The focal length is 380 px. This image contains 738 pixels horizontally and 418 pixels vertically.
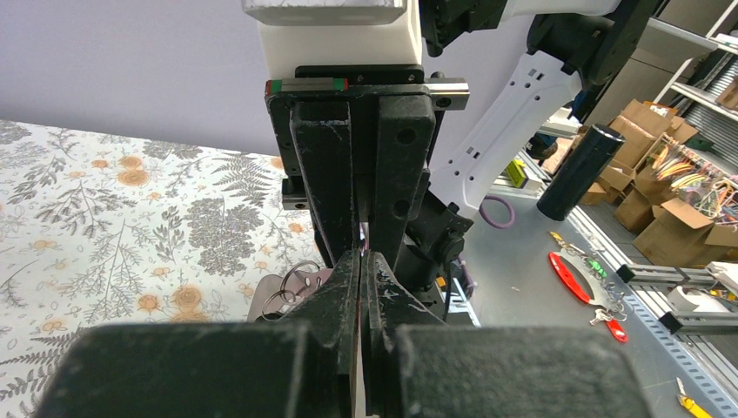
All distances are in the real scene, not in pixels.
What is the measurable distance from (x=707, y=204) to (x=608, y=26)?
2.960 metres

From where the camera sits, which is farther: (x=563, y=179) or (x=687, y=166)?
(x=687, y=166)

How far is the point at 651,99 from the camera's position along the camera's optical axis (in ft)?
12.437

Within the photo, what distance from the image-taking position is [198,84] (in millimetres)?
619

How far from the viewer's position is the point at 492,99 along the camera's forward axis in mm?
764

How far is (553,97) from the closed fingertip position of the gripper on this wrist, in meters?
0.350

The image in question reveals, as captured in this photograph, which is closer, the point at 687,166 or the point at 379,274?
the point at 379,274

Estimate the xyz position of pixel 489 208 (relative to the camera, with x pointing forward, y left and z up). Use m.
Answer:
(0.783, -0.248, 0.009)

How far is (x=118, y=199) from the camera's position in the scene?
0.507 meters

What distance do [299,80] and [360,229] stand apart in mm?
68

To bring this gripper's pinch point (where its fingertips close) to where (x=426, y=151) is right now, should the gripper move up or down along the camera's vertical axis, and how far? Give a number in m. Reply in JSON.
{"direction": "up", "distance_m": 0.042}

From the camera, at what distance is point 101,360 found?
3.1cm

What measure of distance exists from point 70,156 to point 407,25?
2.022 feet

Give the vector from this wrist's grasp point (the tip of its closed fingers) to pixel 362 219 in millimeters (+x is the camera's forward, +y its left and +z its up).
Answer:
(14, 1, 16)

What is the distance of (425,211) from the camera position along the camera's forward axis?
0.449 meters

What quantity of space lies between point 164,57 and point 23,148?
23.4cm

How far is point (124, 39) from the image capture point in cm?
55.5

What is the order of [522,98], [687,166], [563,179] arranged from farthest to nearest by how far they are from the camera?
[687,166]
[563,179]
[522,98]

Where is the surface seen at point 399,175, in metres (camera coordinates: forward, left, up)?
(0.149, -0.012, 0.015)

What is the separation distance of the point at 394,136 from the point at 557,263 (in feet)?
2.155

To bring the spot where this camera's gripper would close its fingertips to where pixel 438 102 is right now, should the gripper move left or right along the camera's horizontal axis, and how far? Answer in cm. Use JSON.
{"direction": "right", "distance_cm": 2.9}

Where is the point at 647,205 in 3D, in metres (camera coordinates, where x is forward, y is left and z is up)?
(2.832, -2.120, 0.053)

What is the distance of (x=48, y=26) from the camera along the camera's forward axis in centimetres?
52.5

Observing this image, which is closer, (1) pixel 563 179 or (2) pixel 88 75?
(2) pixel 88 75

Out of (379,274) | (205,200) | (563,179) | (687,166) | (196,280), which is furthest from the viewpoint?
(687,166)

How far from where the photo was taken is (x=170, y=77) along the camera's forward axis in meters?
0.603

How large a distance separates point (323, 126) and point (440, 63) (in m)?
0.625
